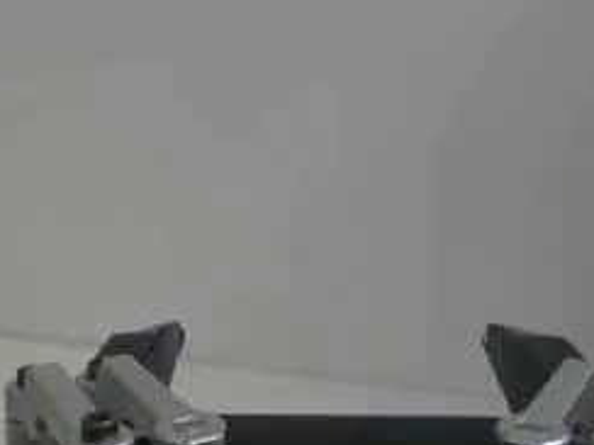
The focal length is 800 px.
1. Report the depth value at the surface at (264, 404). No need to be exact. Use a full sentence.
Measured from the camera, the surface at (264, 404) is 59 cm away.
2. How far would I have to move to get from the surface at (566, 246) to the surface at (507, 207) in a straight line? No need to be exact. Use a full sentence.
The straight-line distance between the surface at (566, 246) and the surface at (507, 207) is 5 cm.
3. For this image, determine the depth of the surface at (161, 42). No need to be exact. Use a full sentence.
Looking through the camera, the surface at (161, 42) is about 59 cm away.
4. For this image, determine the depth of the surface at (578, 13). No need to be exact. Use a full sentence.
Seen from the camera, the surface at (578, 13) lies at a depth of 55 cm.
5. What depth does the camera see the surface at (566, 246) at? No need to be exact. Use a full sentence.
The camera sees the surface at (566, 246) at a depth of 60 cm.
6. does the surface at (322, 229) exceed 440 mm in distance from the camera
yep
